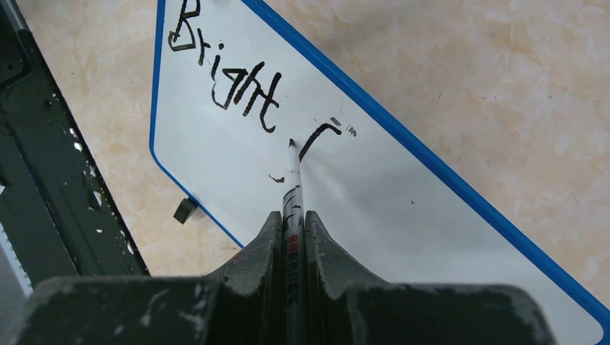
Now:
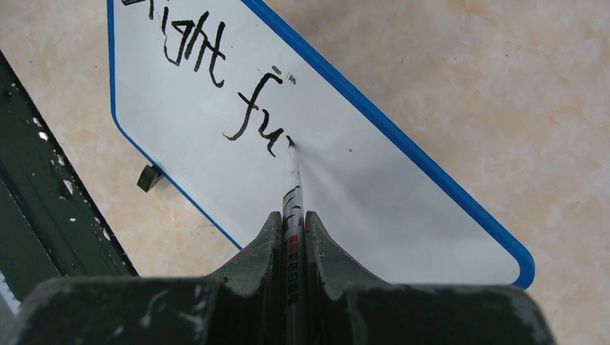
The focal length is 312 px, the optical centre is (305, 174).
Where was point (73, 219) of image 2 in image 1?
[99, 230]
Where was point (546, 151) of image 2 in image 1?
[586, 199]
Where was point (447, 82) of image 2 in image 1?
[485, 121]
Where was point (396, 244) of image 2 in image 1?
hidden
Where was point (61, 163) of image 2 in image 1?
[92, 174]
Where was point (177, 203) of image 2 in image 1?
[202, 225]
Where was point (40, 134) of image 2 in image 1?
[75, 144]
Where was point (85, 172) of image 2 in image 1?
[115, 185]
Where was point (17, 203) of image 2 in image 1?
[48, 211]
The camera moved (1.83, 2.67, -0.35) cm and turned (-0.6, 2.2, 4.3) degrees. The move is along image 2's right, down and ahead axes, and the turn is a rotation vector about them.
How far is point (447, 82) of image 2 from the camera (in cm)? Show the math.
In image 1: (485, 121)
Lens distortion: small
With the camera's turn undone = (485, 121) rotated by (0.6, -2.2, -4.3) degrees = (465, 106)
Parallax in y = 106 - 82 = 24 px
Pixels from centre = 106 - 174 = -68 px
Depth = (focal length × move down - pixels from centre × move ahead) / parallax = (312 × 2.67 - (-68) × (-0.35)) / 24 = (833.04 - 23.8) / 24 = 809.24 / 24 = 33.7 cm
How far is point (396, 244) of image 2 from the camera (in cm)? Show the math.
In image 1: hidden, so can't triangulate
Depth by eye ≈ 18.5 cm
